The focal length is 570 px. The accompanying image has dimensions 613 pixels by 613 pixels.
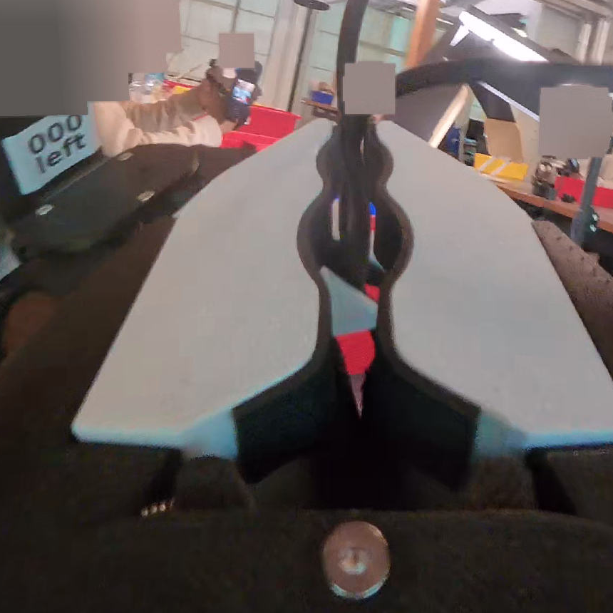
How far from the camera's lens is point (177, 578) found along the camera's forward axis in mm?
57

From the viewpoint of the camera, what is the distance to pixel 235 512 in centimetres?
6.2

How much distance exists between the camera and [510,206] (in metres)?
0.10

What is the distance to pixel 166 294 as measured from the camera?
8.5cm

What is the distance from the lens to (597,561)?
55mm

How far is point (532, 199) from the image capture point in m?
2.55

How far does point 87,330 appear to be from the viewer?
81 millimetres

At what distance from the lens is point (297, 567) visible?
0.06 metres
